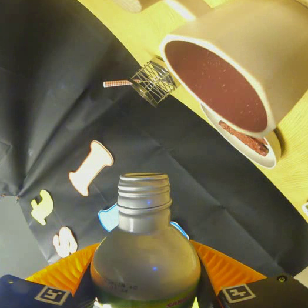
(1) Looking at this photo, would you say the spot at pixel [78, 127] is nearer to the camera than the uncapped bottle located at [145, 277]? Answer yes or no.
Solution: no
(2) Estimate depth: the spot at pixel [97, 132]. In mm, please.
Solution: Its depth is about 928 millimetres.
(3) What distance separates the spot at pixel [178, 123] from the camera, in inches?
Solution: It's 29.5 inches away.
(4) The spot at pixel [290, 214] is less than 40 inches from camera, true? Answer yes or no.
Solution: yes
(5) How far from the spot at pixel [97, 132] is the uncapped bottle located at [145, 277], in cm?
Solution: They're about 91.7 centimetres apart.
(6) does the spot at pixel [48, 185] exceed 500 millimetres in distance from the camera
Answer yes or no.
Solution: yes
